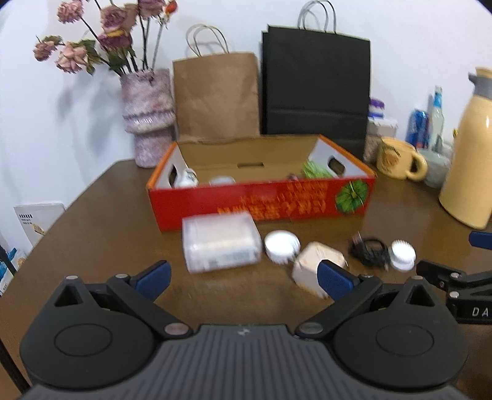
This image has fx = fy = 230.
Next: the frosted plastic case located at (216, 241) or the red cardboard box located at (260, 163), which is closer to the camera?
The frosted plastic case is the nearer one.
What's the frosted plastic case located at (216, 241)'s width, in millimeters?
Around 83 millimeters across.
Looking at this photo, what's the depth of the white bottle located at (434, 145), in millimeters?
Approximately 569 millimeters.
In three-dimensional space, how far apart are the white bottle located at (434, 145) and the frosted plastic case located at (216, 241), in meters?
Close to 0.798 meters.
